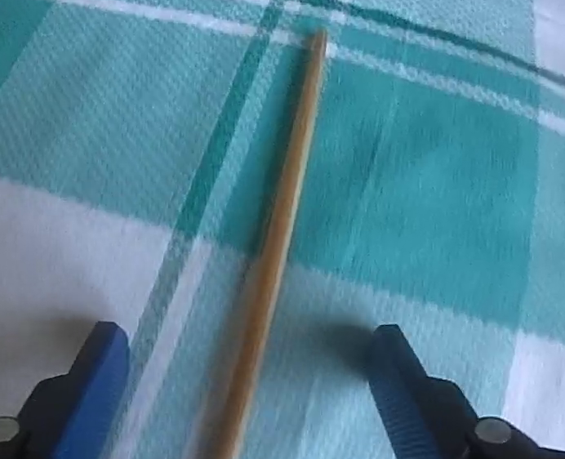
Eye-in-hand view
What distance separates the spot at pixel (282,180) from the camera? (Unit: cm) A rough figure will do. Answer in a sentence.
From the look of it, the spot at pixel (282,180) is 14 centimeters from the camera.
What's the depth to the teal plaid tablecloth at (500,41)? (Unit: cm) A rough figure will do. Answer in a sentence.
The image puts the teal plaid tablecloth at (500,41) at a depth of 17 centimeters.
Check whether the distance from the camera to the spot at pixel (137,61) is below 30 centimeters.
Yes.
Is the camera more than 30 centimeters away from the lone tan bamboo chopstick at (255,328)?
No.
In the actual world, the spot at pixel (137,61) is how far from the spot at pixel (39,110)? (Unit: cm) A rough figure will do. Answer in a sentence.
A string stretched from the spot at pixel (137,61) to the spot at pixel (39,110) would measure 4 centimeters.
